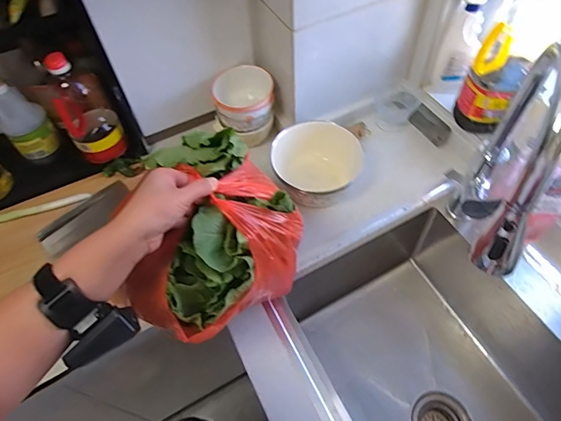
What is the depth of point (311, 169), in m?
0.762
